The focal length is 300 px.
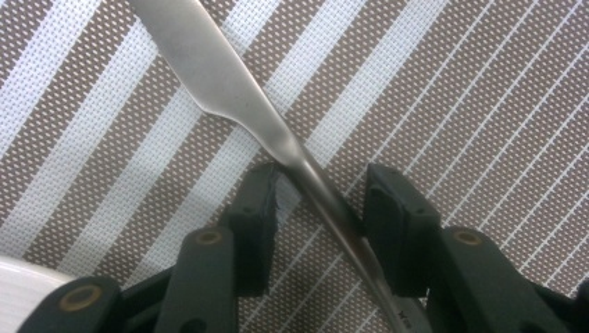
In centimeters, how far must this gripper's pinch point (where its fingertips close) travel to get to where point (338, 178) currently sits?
0.9

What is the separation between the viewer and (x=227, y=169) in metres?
0.112

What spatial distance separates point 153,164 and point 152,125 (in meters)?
0.014

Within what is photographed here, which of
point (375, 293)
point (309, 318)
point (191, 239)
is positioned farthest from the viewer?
point (309, 318)

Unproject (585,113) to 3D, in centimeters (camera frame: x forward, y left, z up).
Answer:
(11.9, -11.5, 2.1)

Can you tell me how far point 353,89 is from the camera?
0.111m

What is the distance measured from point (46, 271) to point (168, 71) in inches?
2.72

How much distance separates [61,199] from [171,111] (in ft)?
0.169

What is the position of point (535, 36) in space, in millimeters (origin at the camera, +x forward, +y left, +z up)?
(112, -91, 49)

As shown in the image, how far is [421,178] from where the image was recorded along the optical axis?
118mm

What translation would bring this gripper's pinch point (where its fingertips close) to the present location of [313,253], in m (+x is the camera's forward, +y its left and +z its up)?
(0.006, 0.001, -0.028)

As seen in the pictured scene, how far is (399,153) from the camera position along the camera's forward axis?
115 millimetres

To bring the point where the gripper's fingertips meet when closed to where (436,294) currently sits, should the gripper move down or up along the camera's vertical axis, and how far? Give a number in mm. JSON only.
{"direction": "down", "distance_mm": 22}

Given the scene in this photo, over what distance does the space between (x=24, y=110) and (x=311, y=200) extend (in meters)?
0.105

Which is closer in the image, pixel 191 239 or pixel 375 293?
pixel 191 239

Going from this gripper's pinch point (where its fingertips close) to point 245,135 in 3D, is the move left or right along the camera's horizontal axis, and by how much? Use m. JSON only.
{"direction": "left", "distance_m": 0.027}

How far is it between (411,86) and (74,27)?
0.119m

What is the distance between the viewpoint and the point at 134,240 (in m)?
0.113

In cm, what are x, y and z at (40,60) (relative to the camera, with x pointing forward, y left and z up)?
(10.1, 8.6, 3.6)

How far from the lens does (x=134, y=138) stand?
0.353 feet

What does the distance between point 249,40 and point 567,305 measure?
11.1 centimetres

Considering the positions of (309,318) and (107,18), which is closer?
(107,18)

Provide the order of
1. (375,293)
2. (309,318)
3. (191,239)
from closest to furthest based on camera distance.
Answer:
(191,239) → (375,293) → (309,318)

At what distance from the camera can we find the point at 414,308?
0.321 ft

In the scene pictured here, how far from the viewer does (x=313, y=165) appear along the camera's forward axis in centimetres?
11.0

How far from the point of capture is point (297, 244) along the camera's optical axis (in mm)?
117
